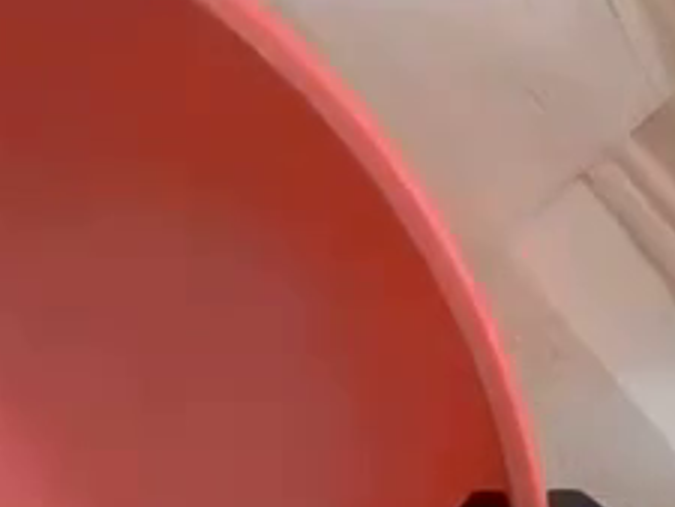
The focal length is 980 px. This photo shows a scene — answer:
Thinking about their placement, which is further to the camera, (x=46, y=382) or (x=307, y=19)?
(x=307, y=19)

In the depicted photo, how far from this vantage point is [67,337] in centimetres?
13.0

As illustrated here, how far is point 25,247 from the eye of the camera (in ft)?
0.419

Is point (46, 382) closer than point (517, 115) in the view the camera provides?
Yes

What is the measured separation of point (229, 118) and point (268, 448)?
0.042 metres

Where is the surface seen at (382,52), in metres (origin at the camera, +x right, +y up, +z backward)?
(0.008, 0.033, -0.166)

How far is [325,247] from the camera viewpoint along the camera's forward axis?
11.2 centimetres

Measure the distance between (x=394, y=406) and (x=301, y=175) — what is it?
0.028m

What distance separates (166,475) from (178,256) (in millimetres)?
31

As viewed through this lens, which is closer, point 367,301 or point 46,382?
point 367,301

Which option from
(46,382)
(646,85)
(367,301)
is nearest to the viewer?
(367,301)

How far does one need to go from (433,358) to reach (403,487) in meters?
0.018

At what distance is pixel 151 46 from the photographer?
10.6 cm

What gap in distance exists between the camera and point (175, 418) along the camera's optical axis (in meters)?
0.128

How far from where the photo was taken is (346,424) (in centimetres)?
11.8

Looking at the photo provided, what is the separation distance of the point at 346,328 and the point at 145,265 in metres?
0.027

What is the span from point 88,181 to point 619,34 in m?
0.085

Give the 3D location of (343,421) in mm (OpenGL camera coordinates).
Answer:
(1, -21, -118)

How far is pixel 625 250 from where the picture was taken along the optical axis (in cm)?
15.9

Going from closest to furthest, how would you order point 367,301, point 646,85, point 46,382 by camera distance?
1. point 367,301
2. point 46,382
3. point 646,85

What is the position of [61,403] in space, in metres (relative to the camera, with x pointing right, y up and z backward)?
(-0.036, -0.020, -0.132)

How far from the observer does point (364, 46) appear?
166 mm

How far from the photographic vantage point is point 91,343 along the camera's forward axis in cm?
12.9
